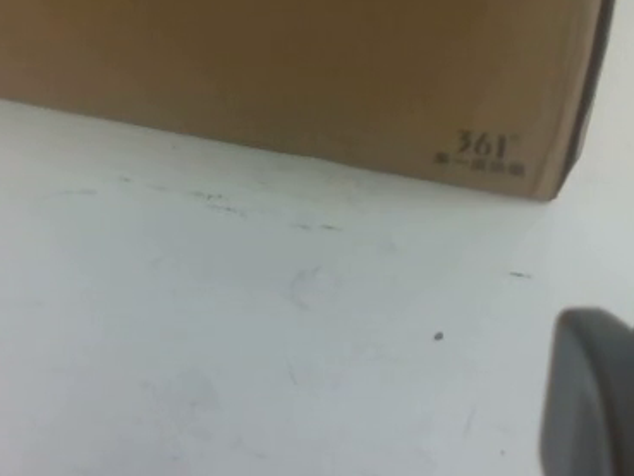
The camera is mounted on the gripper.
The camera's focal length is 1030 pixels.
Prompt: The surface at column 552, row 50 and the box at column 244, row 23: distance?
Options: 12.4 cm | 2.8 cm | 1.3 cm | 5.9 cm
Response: 12.4 cm

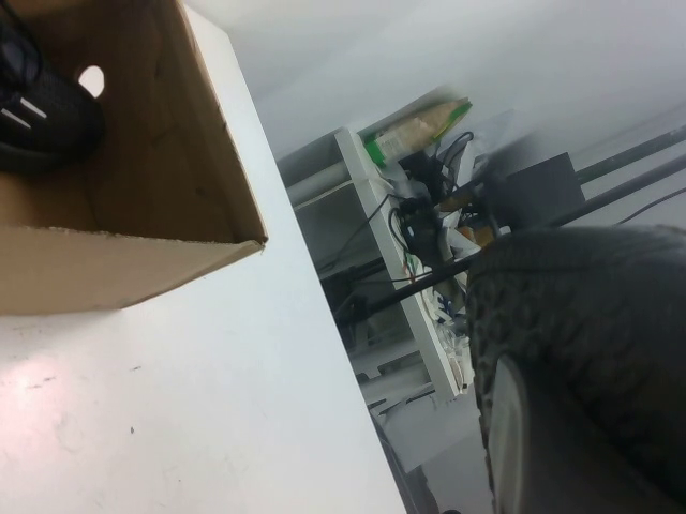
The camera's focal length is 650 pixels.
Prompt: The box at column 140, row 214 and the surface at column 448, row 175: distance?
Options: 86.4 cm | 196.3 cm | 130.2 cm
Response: 130.2 cm

